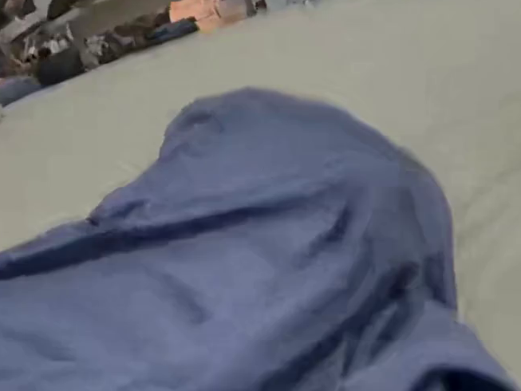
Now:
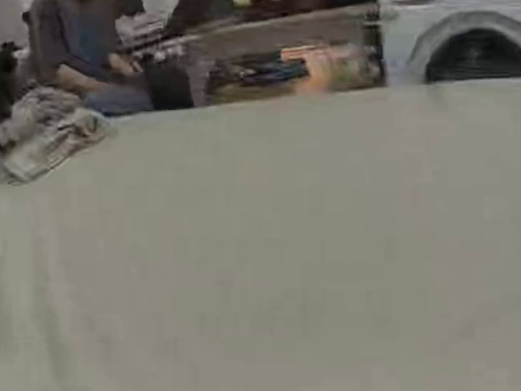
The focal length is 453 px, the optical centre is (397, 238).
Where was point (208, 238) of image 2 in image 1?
[79, 162]
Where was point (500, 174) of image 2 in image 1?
[350, 49]
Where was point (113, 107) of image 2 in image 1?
[5, 94]
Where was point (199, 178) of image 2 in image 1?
[78, 123]
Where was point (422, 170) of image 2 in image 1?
[276, 63]
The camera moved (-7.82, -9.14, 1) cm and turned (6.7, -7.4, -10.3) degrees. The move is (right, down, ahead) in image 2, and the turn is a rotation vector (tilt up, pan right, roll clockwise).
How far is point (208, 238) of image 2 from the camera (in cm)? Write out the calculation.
In image 1: (79, 162)
Lens distortion: too large to triangulate
Estimated depth ≈ 47.3 cm
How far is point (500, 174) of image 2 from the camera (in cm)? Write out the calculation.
In image 1: (350, 49)
Lens distortion: too large to triangulate
Estimated depth ≈ 54.0 cm
